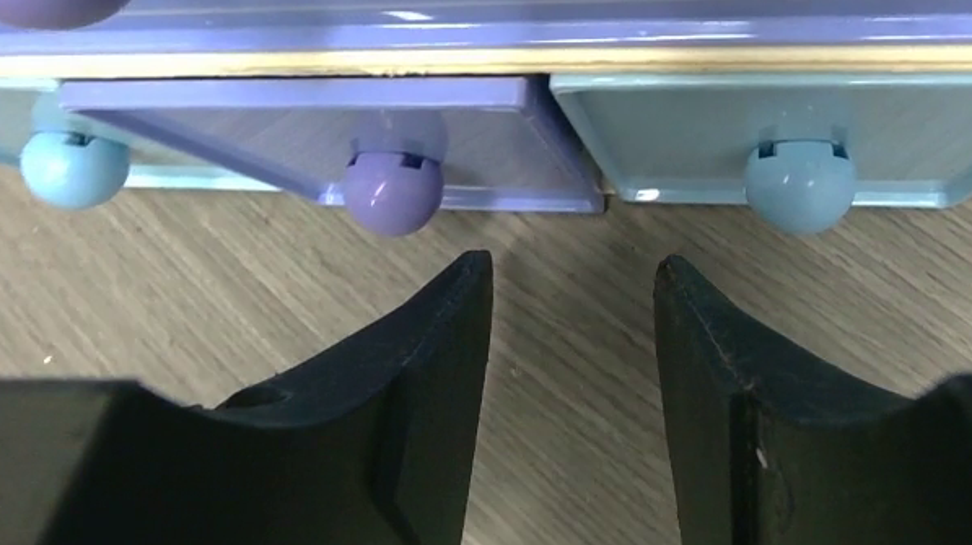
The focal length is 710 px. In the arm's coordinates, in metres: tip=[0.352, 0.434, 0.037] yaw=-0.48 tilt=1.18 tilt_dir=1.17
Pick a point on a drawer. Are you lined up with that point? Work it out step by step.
Drawer: pixel (914, 139)
Going straight down, the gripper lands at: (581, 282)
Offset right in the picture ≈ 0.062 m
Offset up in the picture ≈ 0.013 m
Picture right, in the arm's axes = (cos(yaw), sin(yaw)) = (cos(-0.48), sin(-0.48)) = (0.887, -0.462)
Picture up, in the arm's axes = (-sin(yaw), cos(yaw)) = (0.462, 0.887)
Move = offset right × picture right + offset up × picture up = 0.062 × (0.887, -0.462) + 0.013 × (0.462, 0.887) = (0.061, -0.017) m
New position = tip + move = (0.352, 0.434) + (0.061, -0.017) = (0.413, 0.417) m
Length of the move = √(0.061² + (-0.017)²) = 0.063 m
Lined up (within 0.02 m)? 0.063 ≥ 0.02, so no
